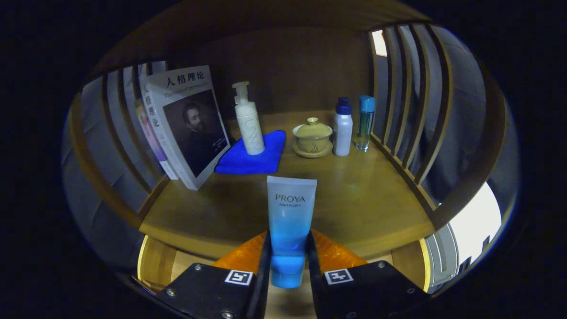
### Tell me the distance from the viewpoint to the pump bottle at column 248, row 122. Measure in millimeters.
300 millimeters.

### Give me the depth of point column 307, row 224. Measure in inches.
4 inches, roughly.

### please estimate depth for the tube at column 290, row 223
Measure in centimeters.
11 centimeters, roughly.

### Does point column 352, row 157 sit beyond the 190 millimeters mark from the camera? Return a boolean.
True

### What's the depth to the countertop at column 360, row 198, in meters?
I'd estimate 0.21 meters.

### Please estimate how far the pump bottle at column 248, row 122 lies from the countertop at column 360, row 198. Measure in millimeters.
It's about 256 millimeters.

